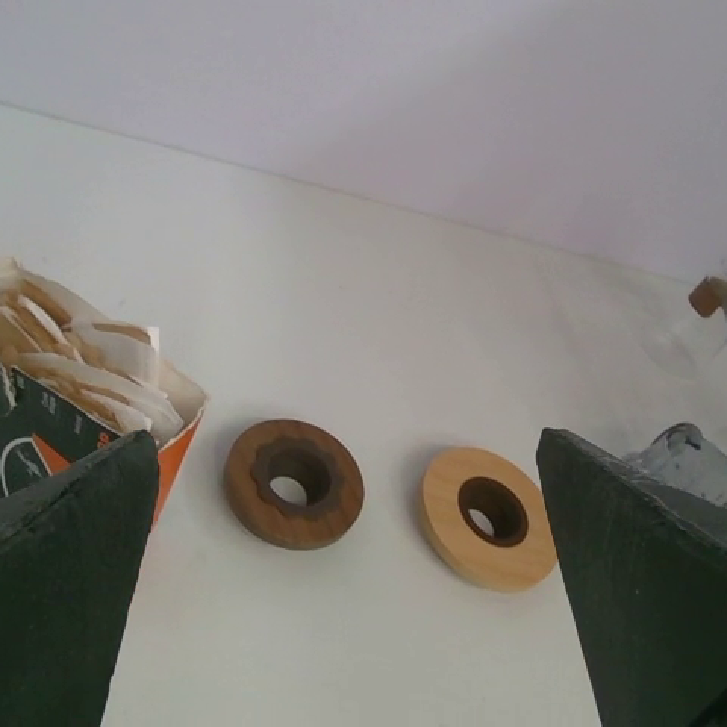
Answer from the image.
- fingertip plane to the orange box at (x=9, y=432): 4 inches.
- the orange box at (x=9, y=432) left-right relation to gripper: Left.
